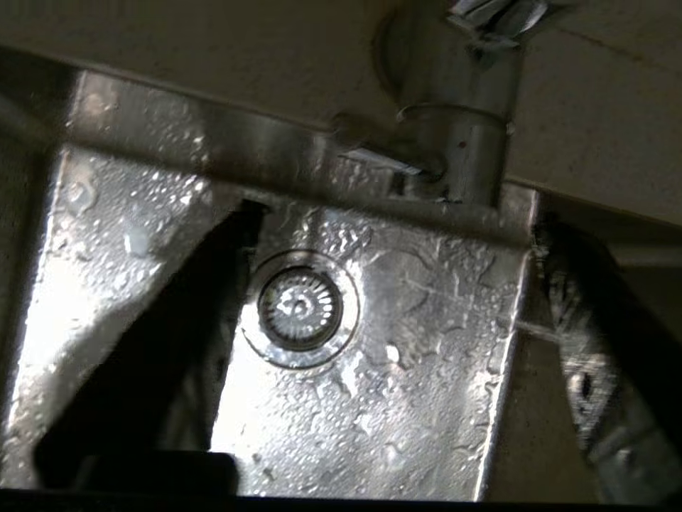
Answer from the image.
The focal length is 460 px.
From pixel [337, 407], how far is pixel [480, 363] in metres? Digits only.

0.16

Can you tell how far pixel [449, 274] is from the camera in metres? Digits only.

0.48

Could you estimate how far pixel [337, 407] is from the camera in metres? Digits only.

0.47

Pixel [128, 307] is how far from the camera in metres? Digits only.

0.42

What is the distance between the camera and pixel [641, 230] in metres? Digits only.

0.32

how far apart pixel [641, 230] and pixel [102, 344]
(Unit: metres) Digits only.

0.45

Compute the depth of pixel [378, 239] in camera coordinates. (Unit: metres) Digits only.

0.46

